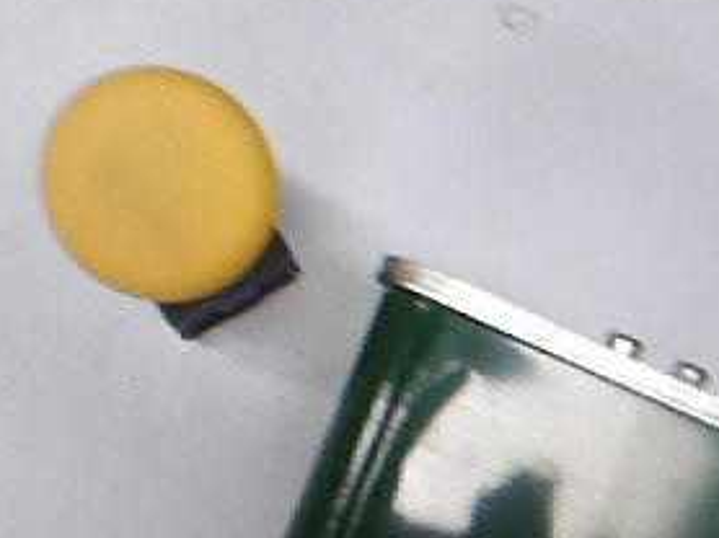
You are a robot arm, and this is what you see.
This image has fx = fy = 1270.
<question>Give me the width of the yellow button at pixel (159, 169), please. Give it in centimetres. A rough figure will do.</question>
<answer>roughly 4 cm</answer>
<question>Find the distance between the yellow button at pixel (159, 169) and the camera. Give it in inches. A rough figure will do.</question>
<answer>roughly 8 in</answer>
